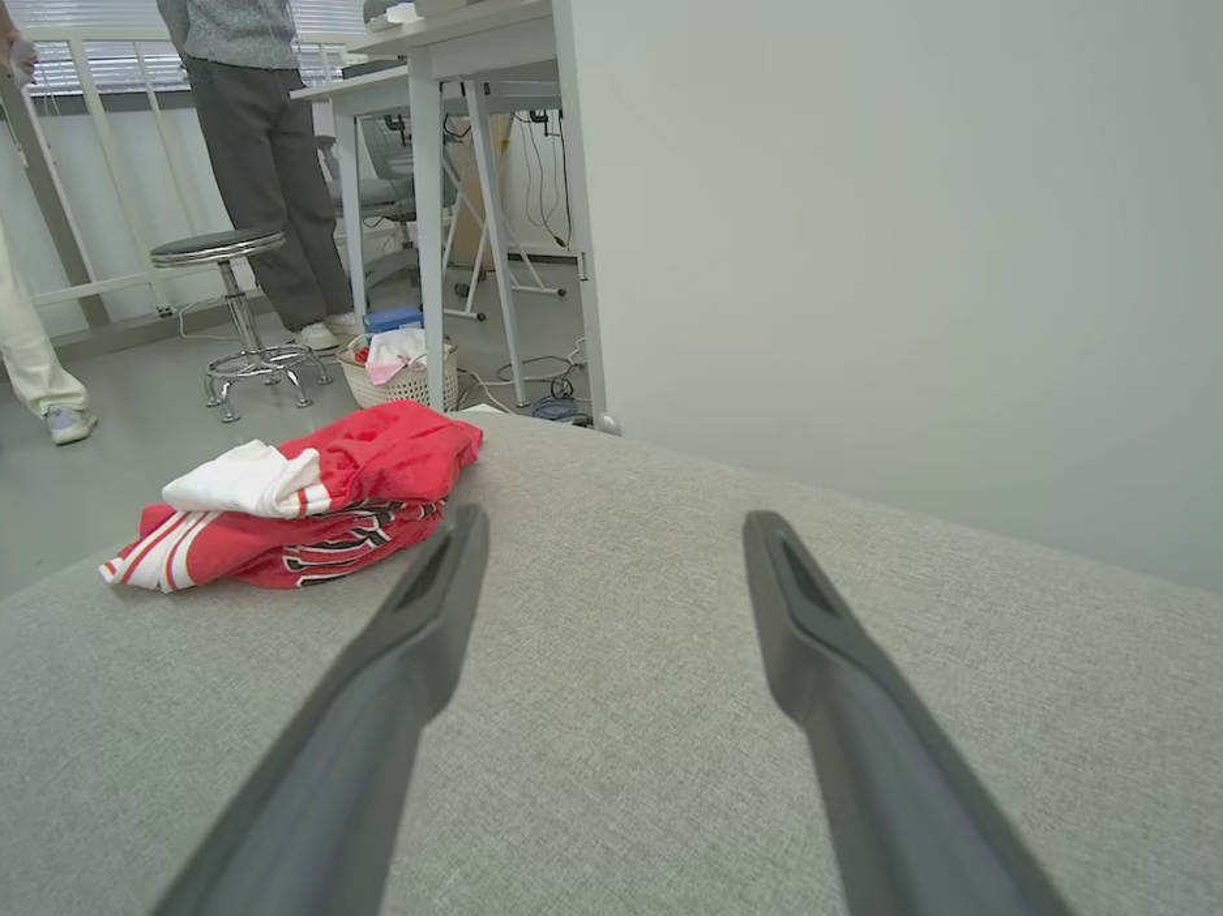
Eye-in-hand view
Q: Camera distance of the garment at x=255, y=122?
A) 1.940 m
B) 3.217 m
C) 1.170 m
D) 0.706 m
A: A
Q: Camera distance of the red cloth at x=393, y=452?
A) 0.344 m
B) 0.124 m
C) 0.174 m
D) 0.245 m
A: A
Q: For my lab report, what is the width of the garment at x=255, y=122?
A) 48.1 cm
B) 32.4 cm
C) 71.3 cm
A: B
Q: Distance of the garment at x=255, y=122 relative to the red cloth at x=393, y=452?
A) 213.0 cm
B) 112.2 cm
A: A
